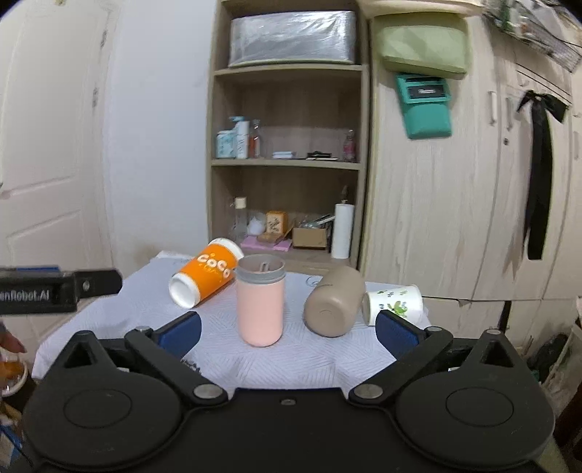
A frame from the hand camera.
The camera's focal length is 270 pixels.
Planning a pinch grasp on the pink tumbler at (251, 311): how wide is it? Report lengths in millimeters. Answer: I'd estimate 58 millimeters.
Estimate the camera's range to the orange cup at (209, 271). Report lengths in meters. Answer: 0.445 meters.
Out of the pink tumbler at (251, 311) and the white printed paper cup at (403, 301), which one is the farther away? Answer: The white printed paper cup is farther.
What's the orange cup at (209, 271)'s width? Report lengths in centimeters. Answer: Approximately 6.9 centimeters.
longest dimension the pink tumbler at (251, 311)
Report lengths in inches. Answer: around 4.9 inches
